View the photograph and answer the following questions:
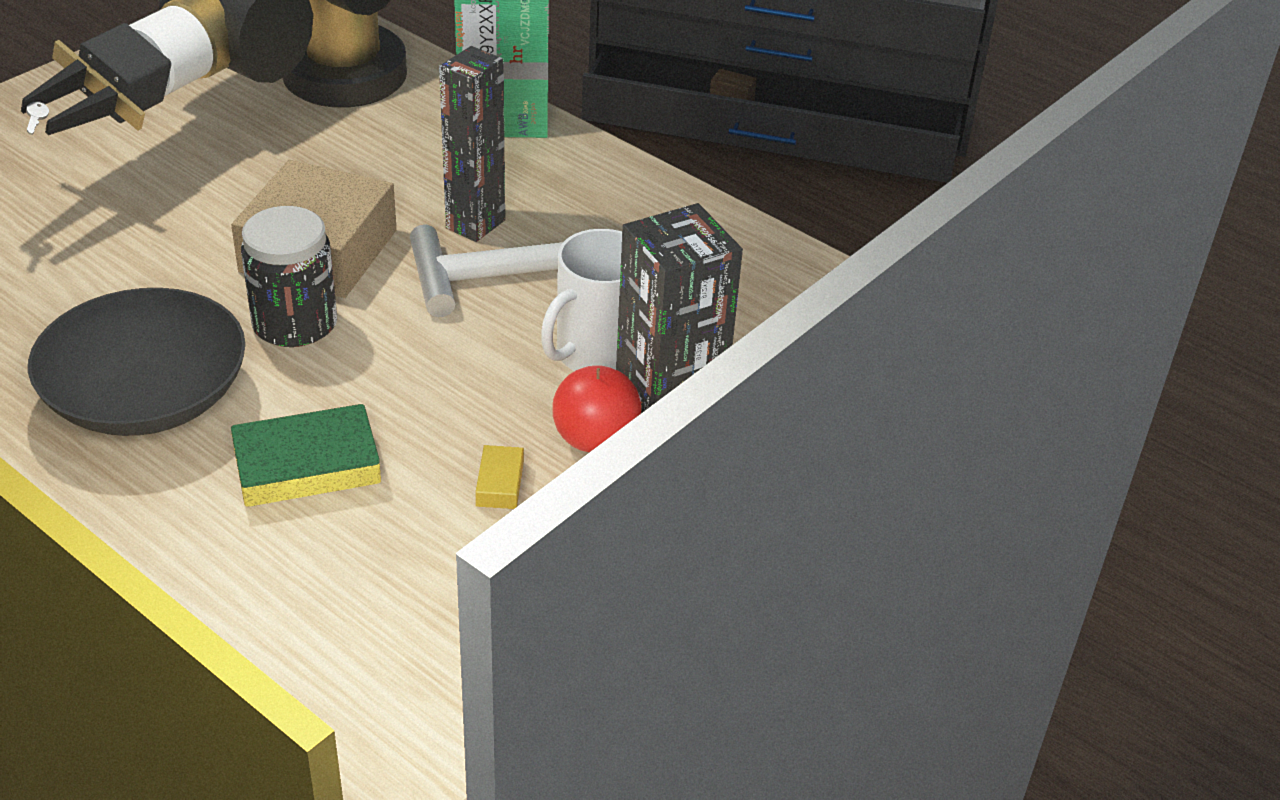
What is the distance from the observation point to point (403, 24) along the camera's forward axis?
11.997 feet

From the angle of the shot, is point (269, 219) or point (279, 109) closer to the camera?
point (269, 219)

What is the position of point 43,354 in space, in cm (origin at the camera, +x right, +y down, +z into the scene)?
(-50.6, -3.9, 139.9)

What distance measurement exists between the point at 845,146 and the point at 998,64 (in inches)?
23.40

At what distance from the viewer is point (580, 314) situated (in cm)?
142.6

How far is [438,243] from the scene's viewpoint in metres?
1.57

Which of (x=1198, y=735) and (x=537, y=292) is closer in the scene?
(x=537, y=292)

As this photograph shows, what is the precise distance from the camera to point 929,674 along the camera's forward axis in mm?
1302

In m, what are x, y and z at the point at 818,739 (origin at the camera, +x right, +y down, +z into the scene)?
(0.125, 0.237, 1.152)

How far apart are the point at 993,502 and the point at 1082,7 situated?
115.28 inches

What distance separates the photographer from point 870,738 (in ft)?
4.12

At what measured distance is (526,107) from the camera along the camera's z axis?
172.7 cm

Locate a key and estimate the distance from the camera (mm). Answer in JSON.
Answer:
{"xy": [36, 114], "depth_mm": 1491}

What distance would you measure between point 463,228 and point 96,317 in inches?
14.07

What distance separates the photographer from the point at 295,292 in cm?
143.3

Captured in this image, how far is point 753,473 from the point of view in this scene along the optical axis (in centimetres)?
84.6

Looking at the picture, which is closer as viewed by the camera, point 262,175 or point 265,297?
point 265,297

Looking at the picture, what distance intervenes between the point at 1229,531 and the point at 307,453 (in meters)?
1.74
